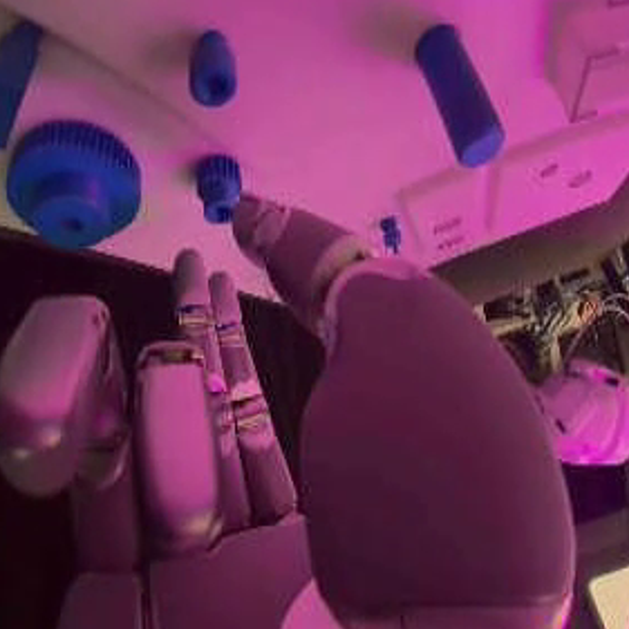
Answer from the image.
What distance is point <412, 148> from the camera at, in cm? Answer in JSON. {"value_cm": 14.8}
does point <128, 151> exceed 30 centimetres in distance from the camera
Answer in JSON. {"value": false}
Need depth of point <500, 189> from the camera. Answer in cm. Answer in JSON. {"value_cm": 18.9}
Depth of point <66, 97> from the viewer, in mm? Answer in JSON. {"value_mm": 74}
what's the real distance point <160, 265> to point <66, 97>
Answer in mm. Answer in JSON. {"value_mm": 132}
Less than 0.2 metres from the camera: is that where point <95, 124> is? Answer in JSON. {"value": true}
